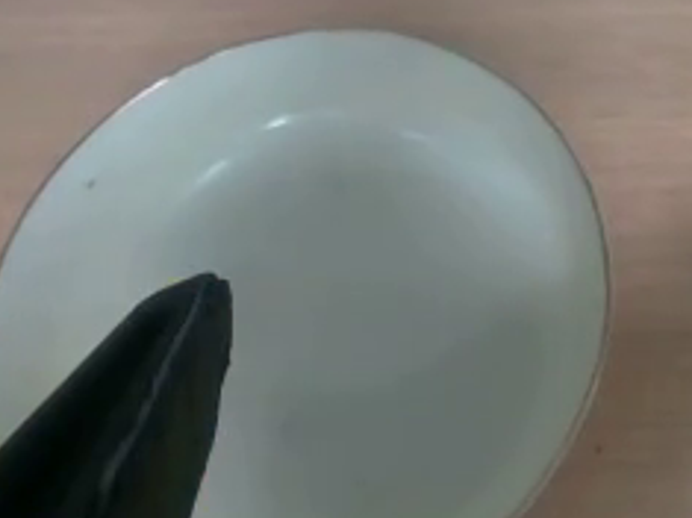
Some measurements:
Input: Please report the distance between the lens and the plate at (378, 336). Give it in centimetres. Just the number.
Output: 21.4
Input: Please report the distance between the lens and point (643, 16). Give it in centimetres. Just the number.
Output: 23.1
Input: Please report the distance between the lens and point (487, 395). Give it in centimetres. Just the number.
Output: 19.9
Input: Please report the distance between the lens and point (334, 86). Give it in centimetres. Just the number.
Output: 23.9
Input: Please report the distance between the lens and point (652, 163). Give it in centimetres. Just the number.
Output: 21.3
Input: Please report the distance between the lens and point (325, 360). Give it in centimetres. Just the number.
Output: 21.6
